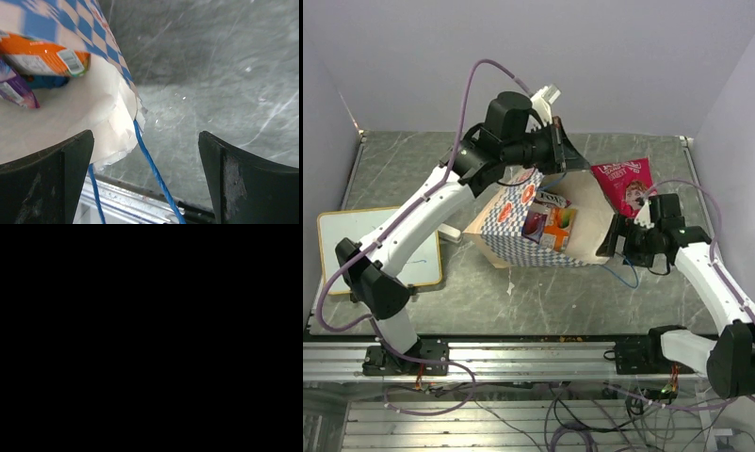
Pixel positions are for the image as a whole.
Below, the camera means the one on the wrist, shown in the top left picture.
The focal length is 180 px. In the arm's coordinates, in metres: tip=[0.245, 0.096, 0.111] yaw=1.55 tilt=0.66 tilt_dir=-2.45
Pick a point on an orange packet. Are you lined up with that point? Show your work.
Orange packet: pixel (42, 57)
Where the gripper would land, going straight down: (186, 96)
Offset right in the image ~ -0.147 m
Offset up in the image ~ 0.047 m
Image right, in the arm's axes = (cos(yaw), sin(yaw)) = (cos(1.55), sin(1.55)) = (0.021, 1.000)
Image up, in the arm's axes = (-sin(yaw), cos(yaw)) = (-1.000, 0.021)
Move = offset right * image right + offset up * image up = -0.147 * (0.021, 1.000) + 0.047 * (-1.000, 0.021) = (-0.050, -0.146) m
Target = tip + move = (0.245, 0.096) + (-0.050, -0.146) = (0.195, -0.050) m
Length of the move = sqrt((-0.050)**2 + (-0.146)**2) = 0.154 m
Lined up (within 0.02 m)? 0.154 >= 0.02, so no
